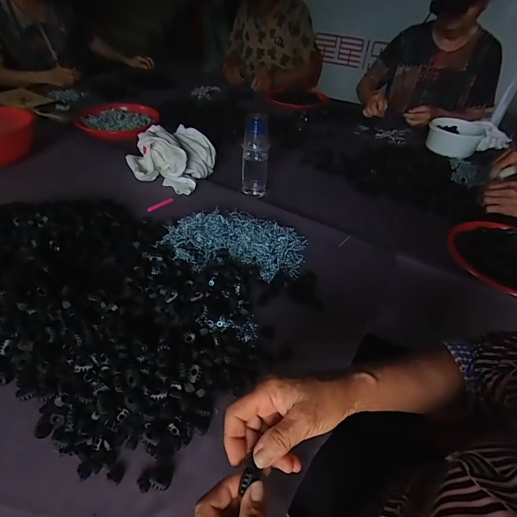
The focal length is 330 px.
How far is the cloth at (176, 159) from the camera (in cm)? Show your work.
Edge pixels: (125, 159), (215, 159)
True size ≈ 21.8 cm
Size in pixels = 215 - 125 = 90 px
Distance = focal length * true size / size in pixels = 330 * 21.8 / 90 = 79.9 cm
